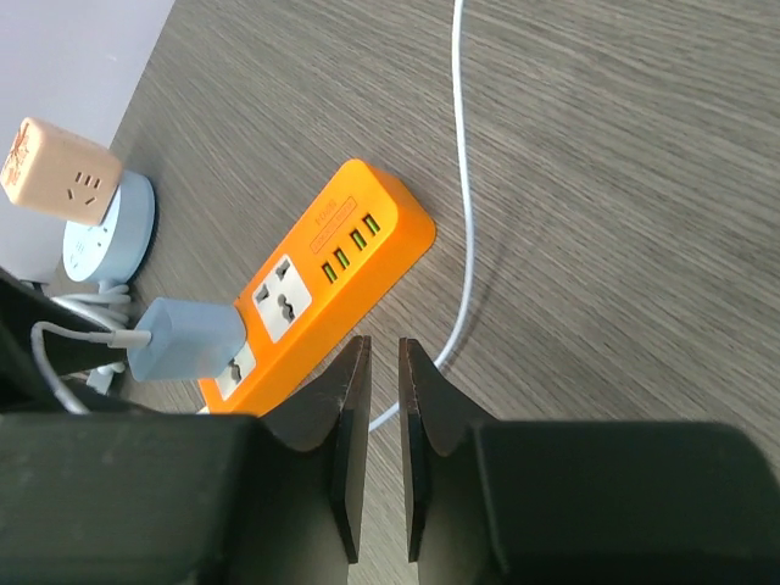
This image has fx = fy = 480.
[INFO] range to the beige socket from gripper tips: 31 centimetres
